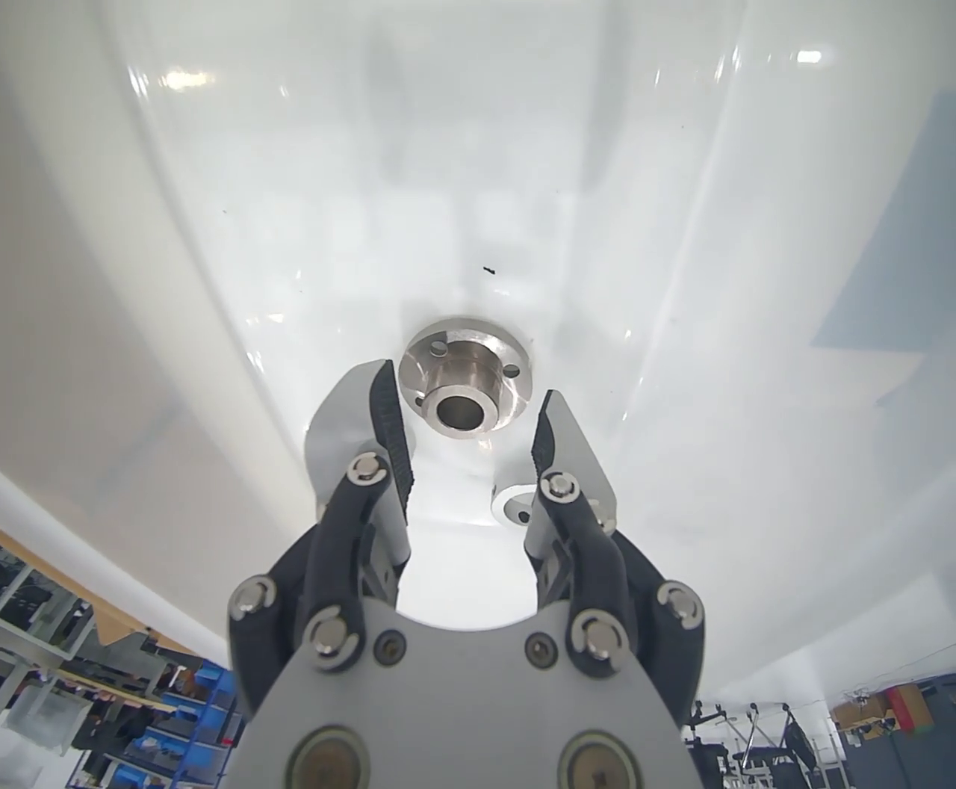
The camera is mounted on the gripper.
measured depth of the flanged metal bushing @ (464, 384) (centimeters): 12.9
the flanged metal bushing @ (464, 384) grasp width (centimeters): 5.3
